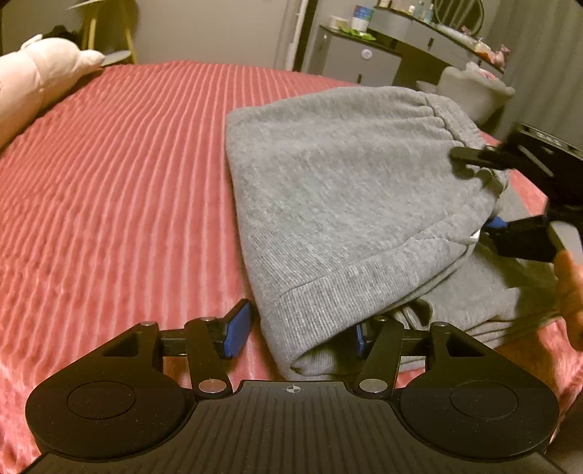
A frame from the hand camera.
Input: Would you say pixel (462, 365) sits under 0.09 m away from the camera? (Y/N)
Output: Y
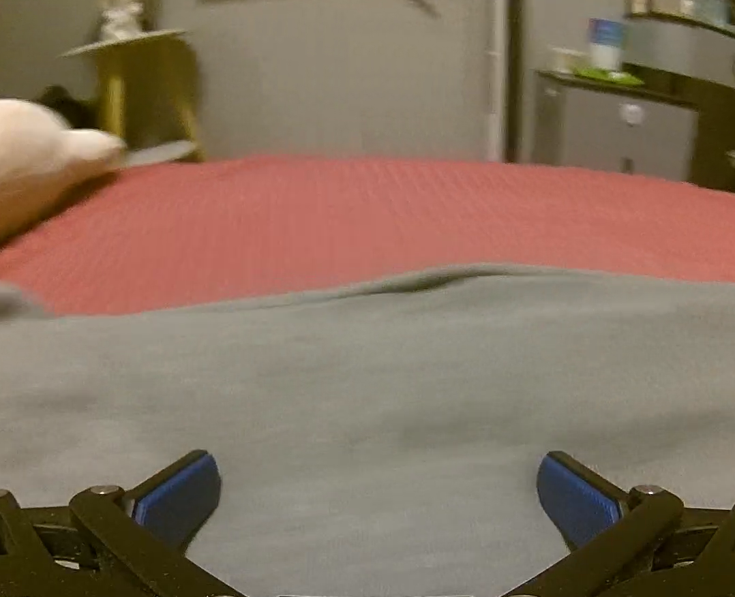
Input: Would you say pixel (107, 300) sits under 0.12 m away from the camera? (Y/N)
Output: N
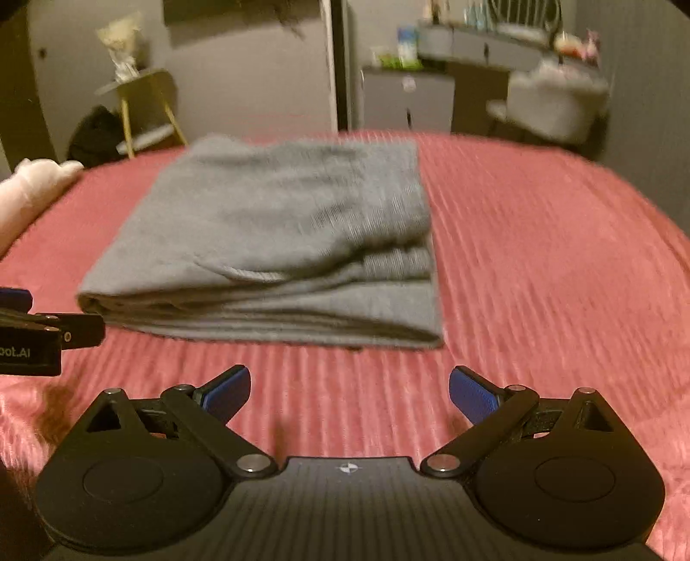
Input: Would you say pixel (414, 217) sits under 0.26 m away from the camera? (Y/N)
Output: Y
